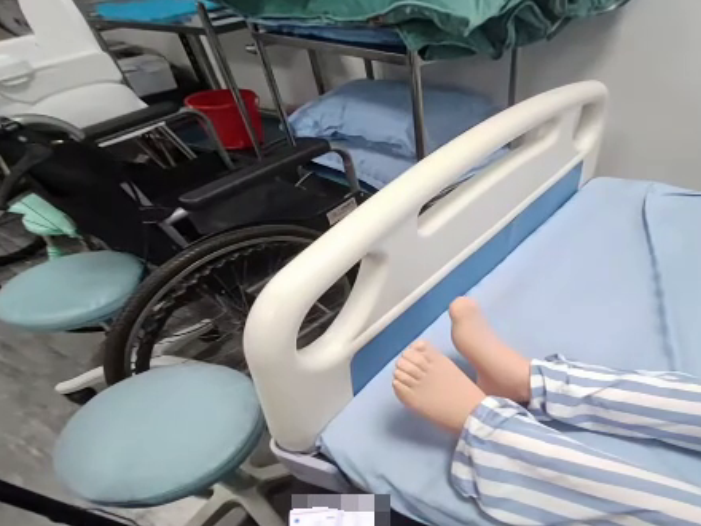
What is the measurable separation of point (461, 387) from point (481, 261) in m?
0.318

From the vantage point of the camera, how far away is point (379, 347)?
1.894 ft

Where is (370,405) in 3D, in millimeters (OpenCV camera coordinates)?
(23, 214, 550)

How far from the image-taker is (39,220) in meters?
1.443

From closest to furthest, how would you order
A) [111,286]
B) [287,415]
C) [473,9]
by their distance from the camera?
[287,415] < [473,9] < [111,286]

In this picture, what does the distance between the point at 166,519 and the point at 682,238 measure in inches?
48.90

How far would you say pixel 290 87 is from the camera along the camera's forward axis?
1966 millimetres

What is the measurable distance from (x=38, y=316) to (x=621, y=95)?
153.6cm

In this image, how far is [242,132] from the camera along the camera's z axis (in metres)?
1.872

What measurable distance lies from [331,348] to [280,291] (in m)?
0.112

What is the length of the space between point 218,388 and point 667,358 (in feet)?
2.102

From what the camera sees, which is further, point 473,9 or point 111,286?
point 111,286

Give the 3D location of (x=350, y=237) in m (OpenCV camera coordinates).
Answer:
(0.003, -0.030, 0.476)

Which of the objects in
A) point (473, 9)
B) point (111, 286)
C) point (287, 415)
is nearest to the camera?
point (287, 415)

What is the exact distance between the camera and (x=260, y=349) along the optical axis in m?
0.449

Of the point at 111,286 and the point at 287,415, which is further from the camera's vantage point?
the point at 111,286

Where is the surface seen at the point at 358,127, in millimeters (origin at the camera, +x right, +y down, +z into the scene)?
(35, -488, 1488)

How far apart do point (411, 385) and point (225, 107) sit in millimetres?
1739

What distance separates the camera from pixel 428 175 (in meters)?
0.536

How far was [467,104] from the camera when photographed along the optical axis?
58.98 inches

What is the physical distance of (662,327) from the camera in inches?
24.41

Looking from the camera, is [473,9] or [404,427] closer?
[404,427]

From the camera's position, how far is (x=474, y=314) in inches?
19.44
